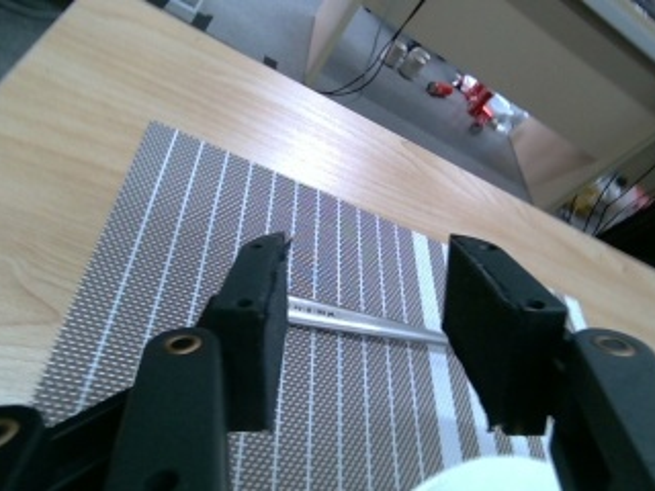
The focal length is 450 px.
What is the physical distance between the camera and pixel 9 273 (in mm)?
142

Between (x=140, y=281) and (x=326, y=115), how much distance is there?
172mm

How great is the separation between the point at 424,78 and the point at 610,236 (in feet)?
3.76

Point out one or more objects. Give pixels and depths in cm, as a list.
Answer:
- fork (361, 326): 19.9 cm
- striped placemat (193, 215): 19.1 cm

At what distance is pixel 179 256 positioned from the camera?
17.7cm

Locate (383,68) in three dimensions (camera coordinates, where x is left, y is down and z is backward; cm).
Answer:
(-25.2, -79.3, -198.7)

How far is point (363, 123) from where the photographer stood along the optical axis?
0.31 metres

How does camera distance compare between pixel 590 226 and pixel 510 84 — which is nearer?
pixel 510 84

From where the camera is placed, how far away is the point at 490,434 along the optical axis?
0.676 feet

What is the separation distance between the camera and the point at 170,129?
0.21 m

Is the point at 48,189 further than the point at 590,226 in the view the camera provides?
No

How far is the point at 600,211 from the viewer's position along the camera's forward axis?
6.944 ft

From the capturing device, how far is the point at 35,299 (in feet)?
0.46

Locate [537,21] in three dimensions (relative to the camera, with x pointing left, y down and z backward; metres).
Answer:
(-0.637, -0.680, -1.336)

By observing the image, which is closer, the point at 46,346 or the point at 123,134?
the point at 46,346

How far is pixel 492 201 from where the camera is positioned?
0.34m

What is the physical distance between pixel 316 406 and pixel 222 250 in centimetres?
7.4

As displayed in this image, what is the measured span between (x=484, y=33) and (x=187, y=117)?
1.42 metres
